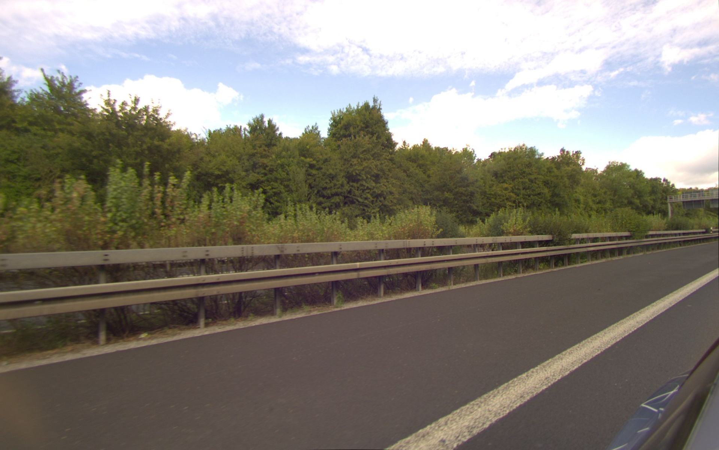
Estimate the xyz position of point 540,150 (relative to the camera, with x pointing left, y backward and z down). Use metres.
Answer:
(-29.95, -60.02, -10.89)

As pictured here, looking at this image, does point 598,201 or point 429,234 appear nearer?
point 429,234

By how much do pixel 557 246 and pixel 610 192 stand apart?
77712mm

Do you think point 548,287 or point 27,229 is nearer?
point 27,229

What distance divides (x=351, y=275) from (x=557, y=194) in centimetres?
6139

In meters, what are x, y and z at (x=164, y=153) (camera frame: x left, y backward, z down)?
(12.56, -24.61, -4.31)

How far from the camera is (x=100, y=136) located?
20.8 metres

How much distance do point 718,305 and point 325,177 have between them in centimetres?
2917

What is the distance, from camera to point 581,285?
9018 millimetres

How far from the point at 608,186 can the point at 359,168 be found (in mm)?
64632

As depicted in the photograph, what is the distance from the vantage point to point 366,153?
126 ft

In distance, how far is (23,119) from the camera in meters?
24.1

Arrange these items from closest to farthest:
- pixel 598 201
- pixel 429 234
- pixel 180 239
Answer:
1. pixel 180 239
2. pixel 429 234
3. pixel 598 201

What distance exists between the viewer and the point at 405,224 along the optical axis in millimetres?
9377

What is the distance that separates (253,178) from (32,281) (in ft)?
82.5

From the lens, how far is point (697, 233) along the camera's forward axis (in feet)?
106

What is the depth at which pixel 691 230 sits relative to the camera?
29842 mm

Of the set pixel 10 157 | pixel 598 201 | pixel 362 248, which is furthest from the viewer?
pixel 598 201

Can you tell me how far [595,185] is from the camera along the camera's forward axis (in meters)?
73.4

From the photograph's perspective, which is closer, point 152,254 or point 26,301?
point 26,301

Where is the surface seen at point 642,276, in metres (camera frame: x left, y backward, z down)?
(-8.00, -10.35, 1.51)

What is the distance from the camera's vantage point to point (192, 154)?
29.6 metres

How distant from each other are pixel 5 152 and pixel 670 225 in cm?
4685
